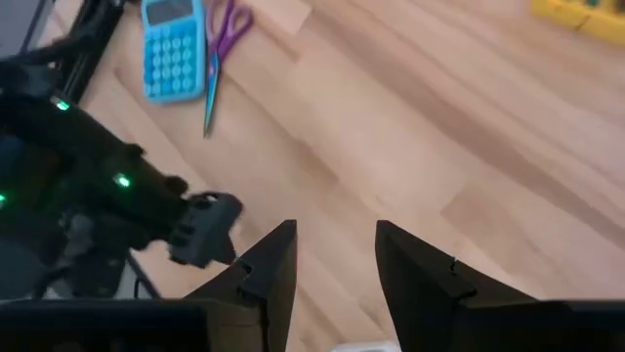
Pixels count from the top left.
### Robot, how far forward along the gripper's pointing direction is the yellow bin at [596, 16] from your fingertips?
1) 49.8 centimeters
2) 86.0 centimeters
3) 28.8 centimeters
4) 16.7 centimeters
4)

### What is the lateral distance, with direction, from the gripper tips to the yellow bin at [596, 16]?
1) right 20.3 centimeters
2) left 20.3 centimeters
1)

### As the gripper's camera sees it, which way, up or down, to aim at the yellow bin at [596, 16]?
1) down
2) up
2)

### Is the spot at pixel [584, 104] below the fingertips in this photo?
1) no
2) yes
1)

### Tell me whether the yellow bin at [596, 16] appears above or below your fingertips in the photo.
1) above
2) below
1)

